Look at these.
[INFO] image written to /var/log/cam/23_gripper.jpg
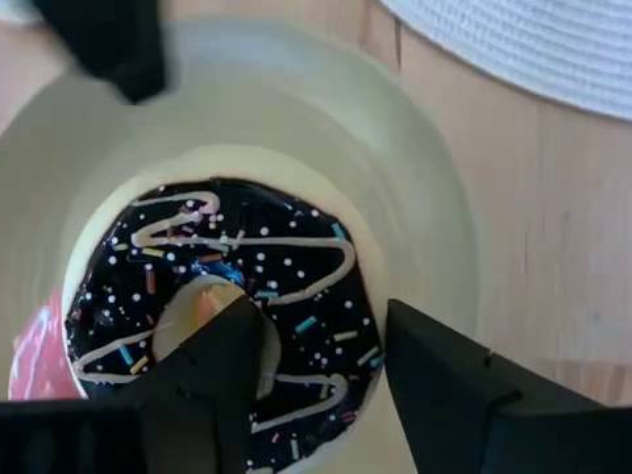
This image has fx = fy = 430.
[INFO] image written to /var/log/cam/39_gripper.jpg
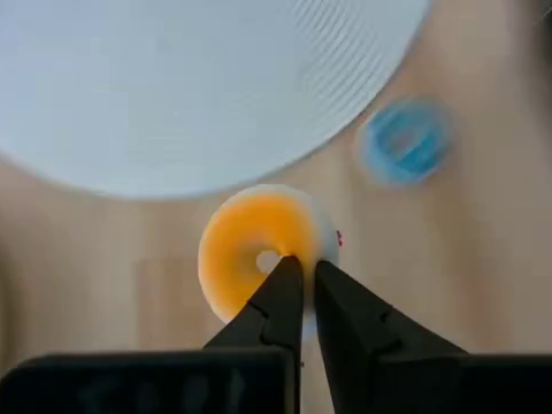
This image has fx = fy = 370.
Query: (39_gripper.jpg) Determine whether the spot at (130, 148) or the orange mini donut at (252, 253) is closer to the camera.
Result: orange mini donut at (252, 253)
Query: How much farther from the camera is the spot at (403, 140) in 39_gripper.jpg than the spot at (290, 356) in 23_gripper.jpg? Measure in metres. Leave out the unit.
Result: 0.121
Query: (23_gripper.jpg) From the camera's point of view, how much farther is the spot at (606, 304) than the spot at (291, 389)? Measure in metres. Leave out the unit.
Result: 0.063
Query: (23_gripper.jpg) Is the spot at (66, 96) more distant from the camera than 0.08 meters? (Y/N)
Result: Y
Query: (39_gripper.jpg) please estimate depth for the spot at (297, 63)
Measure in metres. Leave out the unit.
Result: 0.240
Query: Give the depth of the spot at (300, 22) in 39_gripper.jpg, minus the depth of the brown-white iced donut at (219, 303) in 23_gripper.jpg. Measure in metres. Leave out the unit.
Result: 0.148
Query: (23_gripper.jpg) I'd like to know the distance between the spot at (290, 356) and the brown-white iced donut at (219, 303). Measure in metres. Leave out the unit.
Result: 0.020
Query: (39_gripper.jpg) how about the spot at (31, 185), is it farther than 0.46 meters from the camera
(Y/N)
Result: N
